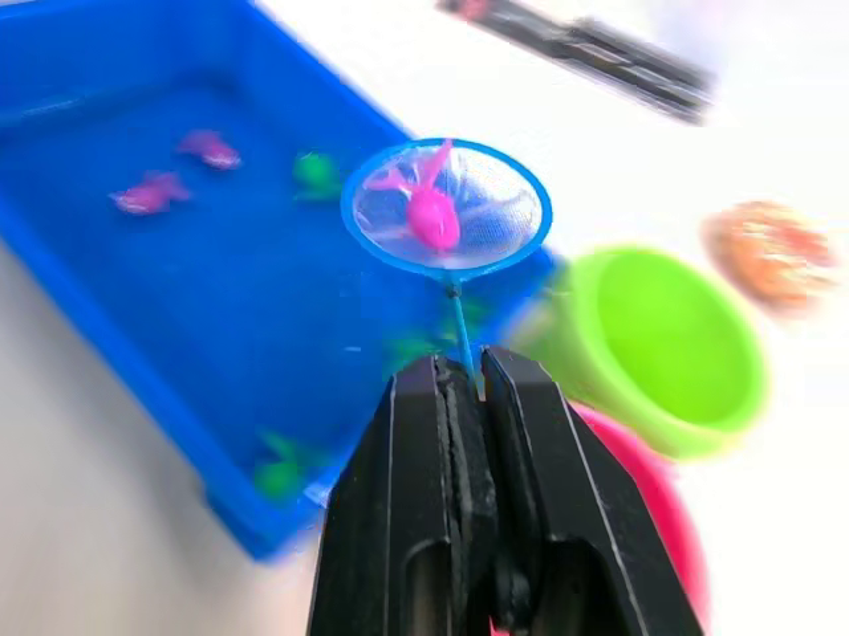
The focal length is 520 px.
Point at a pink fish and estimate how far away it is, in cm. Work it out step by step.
Pixel: (204, 145)
Endpoints: (185, 136), (241, 162)
Size in pixels = sqrt((241 - 185)^2 + (162 - 136)^2) = 62 px
Physical size ≈ 3.9 cm
Distance = focal length * physical size / size in pixels = 520 * 3.9 / 62 = 32.7 cm
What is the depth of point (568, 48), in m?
0.589
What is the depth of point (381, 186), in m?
0.189
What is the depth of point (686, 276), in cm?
27.4
